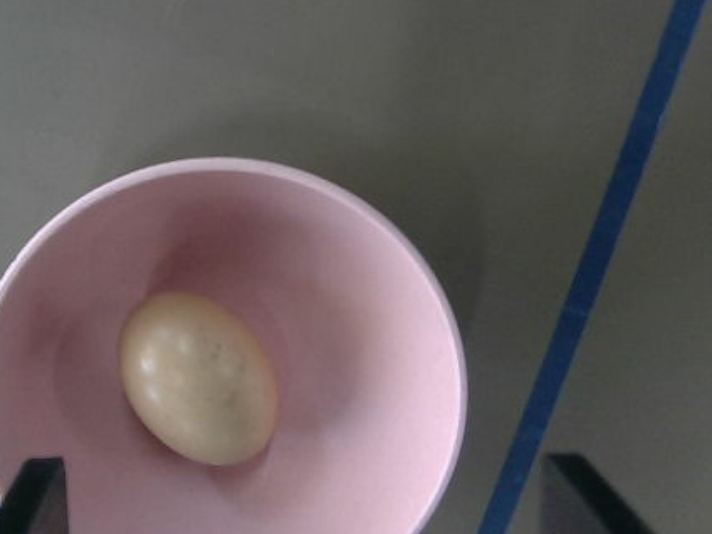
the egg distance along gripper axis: 0.078 m.
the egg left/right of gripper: Left.
